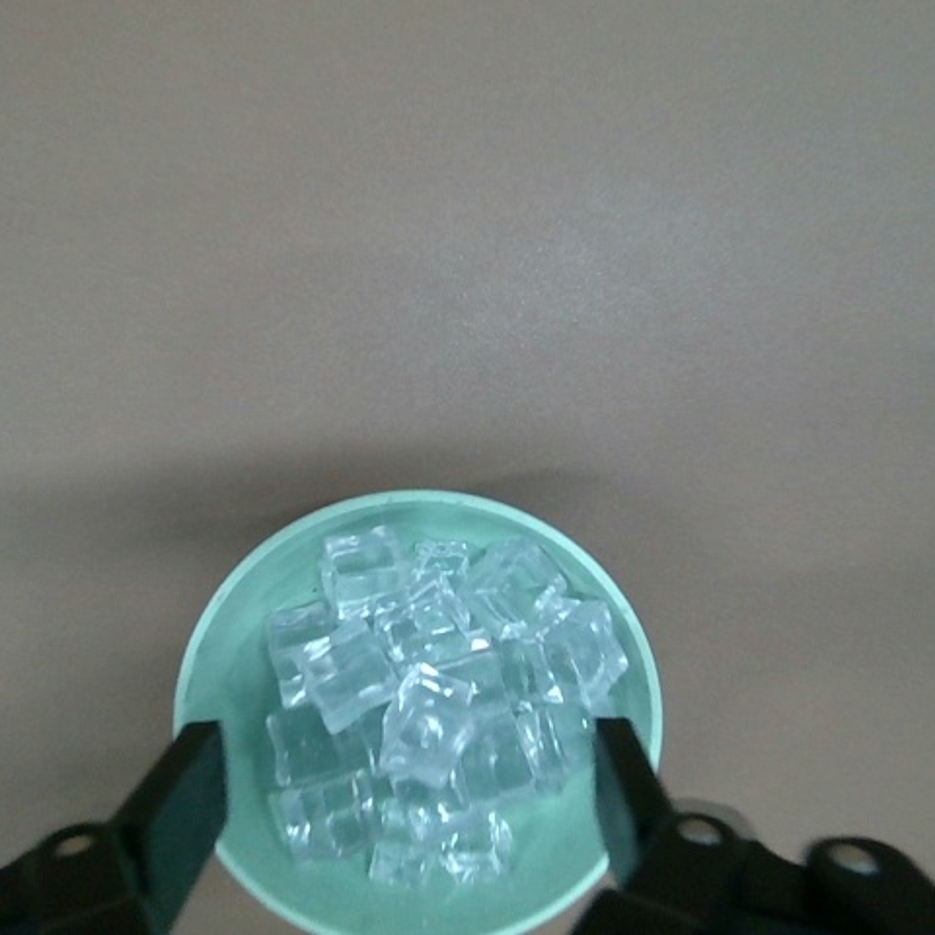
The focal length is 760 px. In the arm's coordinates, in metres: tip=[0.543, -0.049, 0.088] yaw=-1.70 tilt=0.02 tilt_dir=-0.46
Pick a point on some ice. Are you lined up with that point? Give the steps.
Ice: at (347, 673)
Going straight down, the gripper lands at: (418, 649)
Gap right in the image: about -0.021 m
Gap up in the image: about -0.006 m
Image right, in the arm's axes = (cos(yaw), sin(yaw)) = (cos(-1.70), sin(-1.70)) = (-0.129, -0.992)
Image up, in the arm's axes = (-sin(yaw), cos(yaw)) = (0.992, -0.129)
Move = gap right * image right + gap up * image up = -0.021 * (-0.129, -0.992) + (-0.006) * (0.992, -0.129) = (-0.003, 0.022) m
Target = tip + move = (0.543, -0.049) + (-0.003, 0.022) = (0.540, -0.027) m
Distance to move = sqrt((-0.003)^2 + 0.022^2) = 0.022 m
Lined up (within 0.02 m)? 0.022 >= 0.02, so no
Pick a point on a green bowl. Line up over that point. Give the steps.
Green bowl: at (560, 852)
Going straight down, the gripper lands at: (418, 649)
Gap right in the image: about 0.041 m
Gap up in the image: about -0.058 m
Image right, in the arm's axes = (cos(yaw), sin(yaw)) = (cos(-1.70), sin(-1.70)) = (-0.129, -0.992)
Image up, in the arm's axes = (-sin(yaw), cos(yaw)) = (0.992, -0.129)
Move = gap right * image right + gap up * image up = 0.041 * (-0.129, -0.992) + (-0.058) * (0.992, -0.129) = (-0.063, -0.033) m
Target = tip + move = (0.543, -0.049) + (-0.063, -0.033) = (0.480, -0.082) m
Distance to move = sqrt((-0.063)^2 + (-0.033)^2) = 0.071 m
Lined up already (within 0.02 m)? 0.071 >= 0.02, so no
